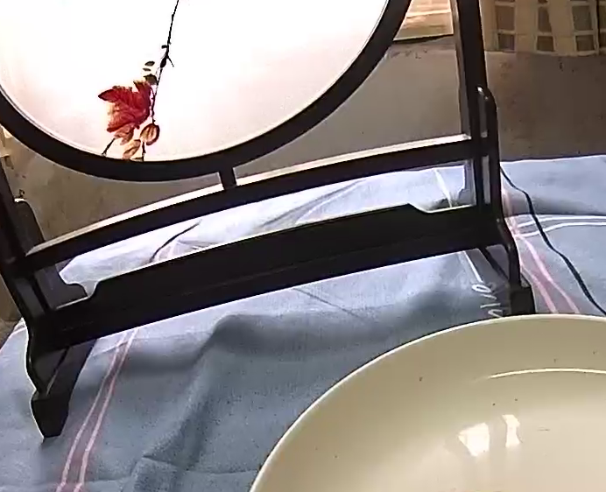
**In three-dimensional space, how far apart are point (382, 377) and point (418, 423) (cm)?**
around 2.9 cm

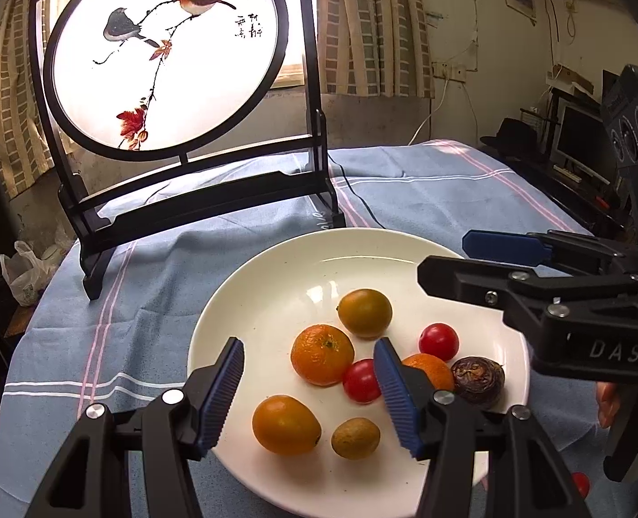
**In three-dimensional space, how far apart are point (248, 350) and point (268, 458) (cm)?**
around 9.1 cm

